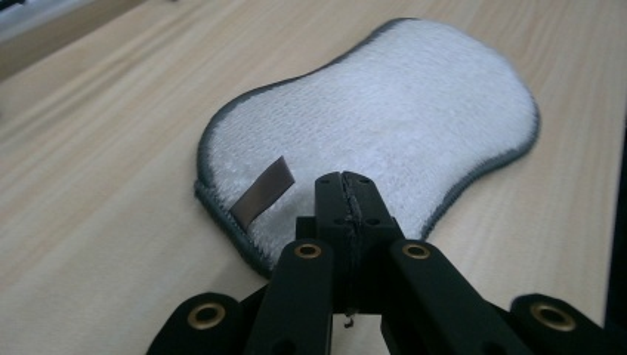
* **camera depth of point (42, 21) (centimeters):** 13.6
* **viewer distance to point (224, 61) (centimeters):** 16.5
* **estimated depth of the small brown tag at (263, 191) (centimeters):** 10.8
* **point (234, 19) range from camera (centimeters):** 18.1
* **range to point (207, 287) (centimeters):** 11.4
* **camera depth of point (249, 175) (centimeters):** 13.0
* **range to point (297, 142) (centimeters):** 14.1
